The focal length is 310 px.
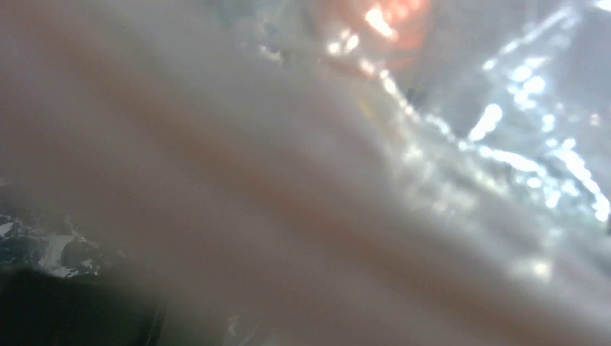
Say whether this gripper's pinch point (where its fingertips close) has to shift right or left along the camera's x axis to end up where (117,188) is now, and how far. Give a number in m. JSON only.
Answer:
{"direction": "left", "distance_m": 0.072}

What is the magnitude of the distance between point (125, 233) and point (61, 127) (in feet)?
0.18

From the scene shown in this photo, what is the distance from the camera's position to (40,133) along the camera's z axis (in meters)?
0.10

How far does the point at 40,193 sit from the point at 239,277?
0.240 ft

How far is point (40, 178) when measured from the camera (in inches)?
4.02

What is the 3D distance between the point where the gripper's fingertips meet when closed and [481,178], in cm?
9.7

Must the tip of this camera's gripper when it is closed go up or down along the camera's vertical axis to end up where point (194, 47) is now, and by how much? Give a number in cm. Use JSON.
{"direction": "up", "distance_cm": 6.9}

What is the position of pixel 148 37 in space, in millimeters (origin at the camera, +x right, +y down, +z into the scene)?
(-53, -48, 107)

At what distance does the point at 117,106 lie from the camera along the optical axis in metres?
0.11

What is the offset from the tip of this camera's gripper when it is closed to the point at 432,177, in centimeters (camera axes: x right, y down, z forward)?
(7.0, -1.7, 0.9)

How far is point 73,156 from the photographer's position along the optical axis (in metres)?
0.11

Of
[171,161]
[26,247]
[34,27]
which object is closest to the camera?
[34,27]

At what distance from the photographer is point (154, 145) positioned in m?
0.13

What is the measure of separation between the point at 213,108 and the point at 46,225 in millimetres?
75

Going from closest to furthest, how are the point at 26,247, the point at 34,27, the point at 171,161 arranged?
the point at 34,27 < the point at 26,247 < the point at 171,161

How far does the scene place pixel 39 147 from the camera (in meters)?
0.10

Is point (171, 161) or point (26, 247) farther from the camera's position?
point (171, 161)

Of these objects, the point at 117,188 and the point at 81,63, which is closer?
the point at 81,63

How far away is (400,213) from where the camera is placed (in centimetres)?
14.5

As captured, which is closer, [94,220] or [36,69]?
[36,69]

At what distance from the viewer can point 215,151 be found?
13.5cm

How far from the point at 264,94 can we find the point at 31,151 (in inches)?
3.61

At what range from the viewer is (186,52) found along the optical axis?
0.12 metres

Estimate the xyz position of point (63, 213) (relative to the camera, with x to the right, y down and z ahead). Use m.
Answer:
(-0.086, 0.013, 0.112)

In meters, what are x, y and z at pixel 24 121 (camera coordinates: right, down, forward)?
(-0.083, -0.016, 0.092)

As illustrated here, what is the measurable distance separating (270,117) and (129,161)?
0.209ft
